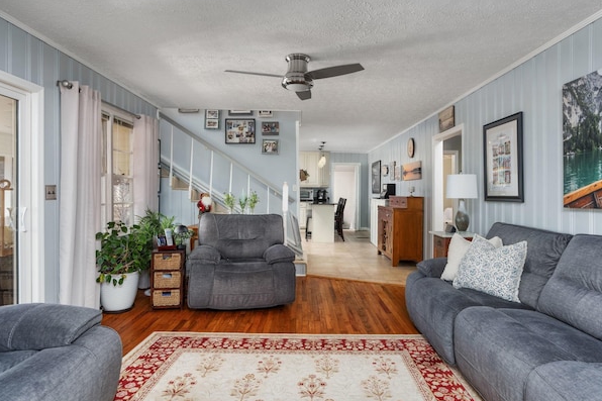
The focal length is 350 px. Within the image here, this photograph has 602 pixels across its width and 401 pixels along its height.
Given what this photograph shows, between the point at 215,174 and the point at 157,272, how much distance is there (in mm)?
2282

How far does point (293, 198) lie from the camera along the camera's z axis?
550 centimetres

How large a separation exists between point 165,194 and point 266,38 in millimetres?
3213

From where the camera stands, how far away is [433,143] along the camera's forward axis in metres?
5.30

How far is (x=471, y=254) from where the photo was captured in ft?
9.00

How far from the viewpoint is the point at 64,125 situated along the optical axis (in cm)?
303

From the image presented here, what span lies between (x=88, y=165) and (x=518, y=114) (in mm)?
3975

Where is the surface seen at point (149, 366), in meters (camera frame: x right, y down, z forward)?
(-1.02, 1.12, 2.35)

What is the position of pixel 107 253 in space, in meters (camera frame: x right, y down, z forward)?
(-1.93, 0.52, 3.49)

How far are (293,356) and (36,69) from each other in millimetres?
2987

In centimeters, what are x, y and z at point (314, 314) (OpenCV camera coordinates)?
(13, 112, 341)

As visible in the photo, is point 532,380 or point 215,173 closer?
point 532,380

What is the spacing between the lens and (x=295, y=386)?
2.11 meters

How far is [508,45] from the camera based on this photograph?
2953mm

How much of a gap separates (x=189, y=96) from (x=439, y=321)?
3944 mm

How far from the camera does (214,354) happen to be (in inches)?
99.9

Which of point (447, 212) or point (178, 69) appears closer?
point (178, 69)

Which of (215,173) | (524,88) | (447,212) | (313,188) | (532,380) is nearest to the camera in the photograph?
(532,380)

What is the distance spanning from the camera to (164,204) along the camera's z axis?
5257 mm

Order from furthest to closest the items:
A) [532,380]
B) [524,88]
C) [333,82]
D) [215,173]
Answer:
[215,173] > [333,82] > [524,88] > [532,380]

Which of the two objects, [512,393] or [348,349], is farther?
[348,349]

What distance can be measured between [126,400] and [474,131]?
420 centimetres

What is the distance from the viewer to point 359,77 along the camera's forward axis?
378 centimetres
